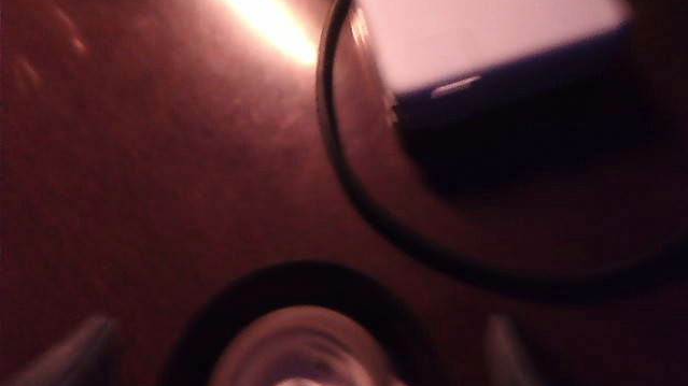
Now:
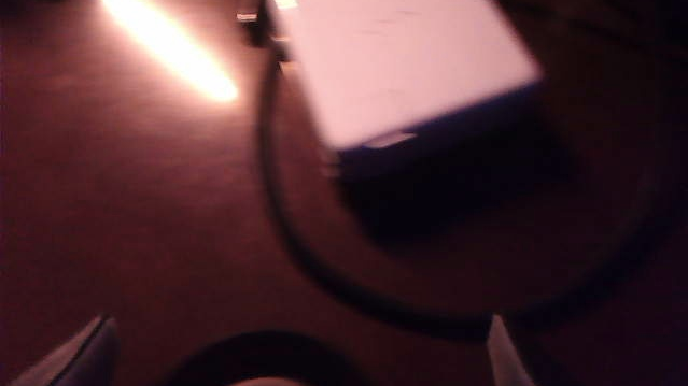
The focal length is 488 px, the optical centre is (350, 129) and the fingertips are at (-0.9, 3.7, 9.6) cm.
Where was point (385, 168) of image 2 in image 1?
[451, 117]
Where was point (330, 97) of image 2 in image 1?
[391, 38]
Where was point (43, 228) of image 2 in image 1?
[122, 157]
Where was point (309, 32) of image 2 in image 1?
out of view
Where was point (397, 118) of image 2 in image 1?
[464, 63]
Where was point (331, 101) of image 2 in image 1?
[392, 43]
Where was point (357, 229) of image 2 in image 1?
[419, 178]
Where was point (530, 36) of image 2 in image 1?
out of view
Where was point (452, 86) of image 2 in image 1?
[526, 30]
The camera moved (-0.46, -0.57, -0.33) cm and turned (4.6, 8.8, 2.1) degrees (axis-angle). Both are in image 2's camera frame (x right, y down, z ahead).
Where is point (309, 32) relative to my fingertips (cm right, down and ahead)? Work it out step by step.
Same point in image 1: out of view, so can't triangulate
Depth by eye ≈ 17.9 cm
Right of the camera = (x − centre x) × depth / focal length = (309 − 350) × 17.9 / 488 = -1.5 cm
Down from the camera = (y − centre y) × depth / focal length = (32 − 129) × 17.9 / 488 = -3.6 cm
Offset = (right, down, depth) − fingertips = (-1.5, -3.6, 17.9) − (-0.9, 3.7, 9.6) = (-0.6, -7.3, 8.3) cm
If I closed now, would that point be between the fingertips? no
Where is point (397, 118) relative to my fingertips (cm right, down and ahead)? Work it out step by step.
Same point in image 1: (464, 63)
Lens distortion: small
Without the rotation = (464, 63) rotated by (-4.6, -8.8, -2.1) degrees = (385, 101)
Parallax in y = 101 − 118 = -17 px
Pixels from centre = 101 − 129 = -28 px
Depth = (focal length × move down − pixels from centre × move ahead) / parallax = (488 × (-0.57) − (-28) × (-0.33)) / (-17) = (-278.16 − 9.24) / (-17) = -287.4 / (-17) = 16.9 cm
Right of the camera = (x − centre x) × depth / focal length = (397 − 350) × 16.9 / 488 = 1.6 cm
Down from the camera = (y − centre y) × depth / focal length = (118 − 129) × 16.9 / 488 = -0.4 cm
Offset = (right, down, depth) − fingertips = (1.6, -0.4, 16.9) − (-0.9, 3.7, 9.6) = (2.5, -4.1, 7.3) cm
If I closed now, would that point be between the fingertips? no
